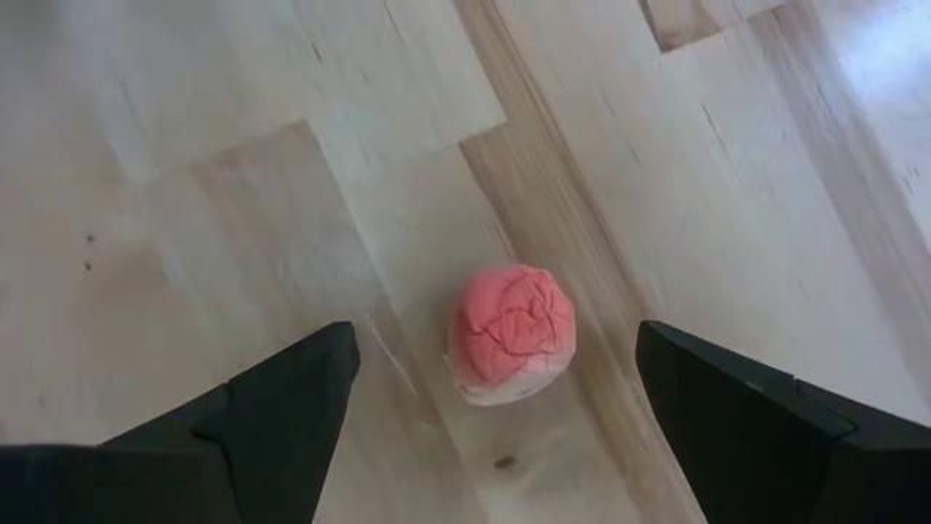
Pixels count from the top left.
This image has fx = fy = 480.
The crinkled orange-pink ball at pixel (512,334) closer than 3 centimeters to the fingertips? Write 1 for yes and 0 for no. 1
